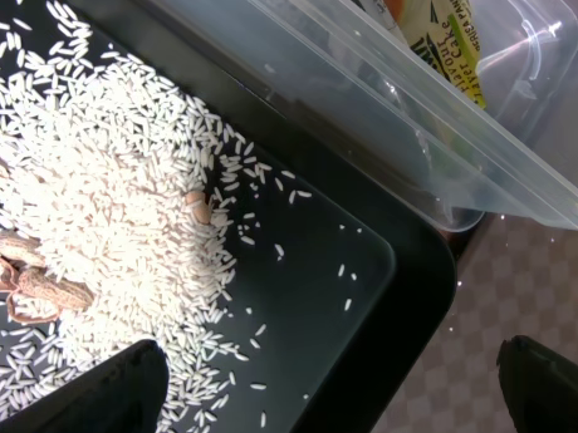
**Question:** What's the distance to the spot at pixel (142, 403) from the camera position?
Options: 5.2cm | 9.4cm
**Answer:** 9.4cm

**Question:** how much further back is the spot at pixel (127, 313) compared to the spot at pixel (255, 20)
Options: 5.5cm | 3.8cm
**Answer:** 5.5cm

**Question:** Could you estimate how far the rice near (89, 229) is from the camera?
Options: 37.1cm | 17.9cm | 25.8cm | 12.5cm
**Answer:** 17.9cm

**Question:** Depth reading at the spot at pixel (499, 106)?
Options: 31.3cm | 20.6cm | 13.6cm
**Answer:** 20.6cm

**Question:** How far off is the spot at pixel (429, 373) from whoever took this picture?
Options: 222.9cm | 21.1cm | 101.6cm | 46.3cm
**Answer:** 21.1cm

